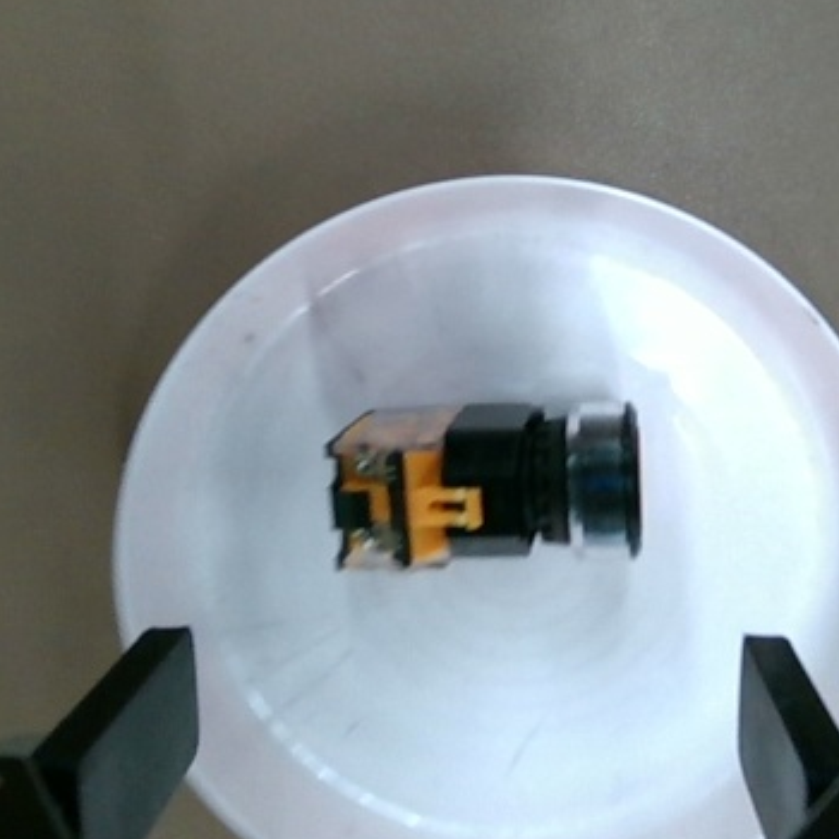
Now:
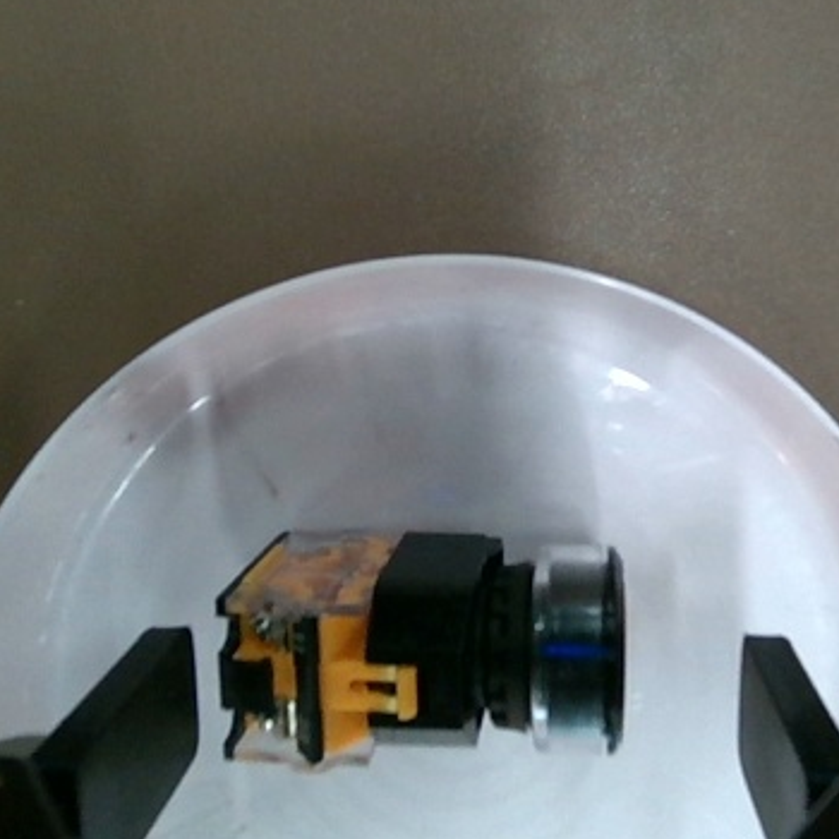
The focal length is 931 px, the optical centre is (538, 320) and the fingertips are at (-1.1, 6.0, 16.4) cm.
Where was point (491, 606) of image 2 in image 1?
[535, 445]
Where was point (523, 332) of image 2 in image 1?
[553, 239]
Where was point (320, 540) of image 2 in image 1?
[398, 413]
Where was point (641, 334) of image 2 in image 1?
[648, 237]
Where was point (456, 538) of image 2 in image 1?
[505, 405]
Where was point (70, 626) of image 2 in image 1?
[210, 485]
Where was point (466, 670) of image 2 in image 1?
[518, 492]
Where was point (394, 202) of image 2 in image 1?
[444, 142]
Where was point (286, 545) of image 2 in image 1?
[372, 417]
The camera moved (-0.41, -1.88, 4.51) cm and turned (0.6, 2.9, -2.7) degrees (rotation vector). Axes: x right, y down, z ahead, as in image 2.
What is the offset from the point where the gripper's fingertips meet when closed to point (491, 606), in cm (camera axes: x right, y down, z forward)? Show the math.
Match in image 1: (535, 445)
Lens distortion: small
Corrected for the turn = (535, 445) rotated by (-0.6, -2.9, 2.7) degrees = (482, 454)
Shift in y = 454 − 606 = -152 px
Pixels from centre = 454 − 320 = 134 px
Depth = (focal length × move down − pixels from centre × move ahead) ÷ shift = (931 × (-1.88) − 134 × 4.51) ÷ (-152) = (-1750.28 − 604.34) ÷ (-152) = -2354.62 ÷ (-152) = 15.5 cm
Right of the camera = (x − centre x) × depth ÷ focal length = (491 − 538) × 15.5 ÷ 931 = -0.8 cm
Down from the camera = (y − centre y) × depth ÷ focal length = (606 − 320) × 15.5 ÷ 931 = 4.8 cm
Offset = (right, down, depth) − fingertips = (-0.8, 4.8, 15.5) − (-1.1, 6.0, 16.4) = (0.3, -1.2, -0.9) cm
Between the fingers? maybe
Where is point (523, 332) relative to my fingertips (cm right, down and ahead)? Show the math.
Match in image 1: (553, 239)
Lens distortion: small
Corrected for the turn = (553, 239) rotated by (-0.6, -2.9, 2.7) degrees = (509, 248)
Shift in y = 248 − 332 = -84 px
Pixels from centre = 248 − 320 = -72 px
Depth = (focal length × move down − pixels from centre × move ahead) ÷ shift = (931 × (-1.88) − (-72) × 4.51) ÷ (-84) = (-1750.28 − (-324.72)) ÷ (-84) = -1425.56 ÷ (-84) = 17.0 cm
Right of the camera = (x − centre x) × depth ÷ focal length = (523 − 538) × 17.0 ÷ 931 = -0.3 cm
Down from the camera = (y − centre y) × depth ÷ focal length = (332 − 320) × 17.0 ÷ 931 = 0.2 cm
Offset = (right, down, depth) − fingertips = (-0.3, 0.2, 17.0) − (-1.1, 6.0, 16.4) = (0.8, -5.8, 0.6) cm
Between the fingers? no
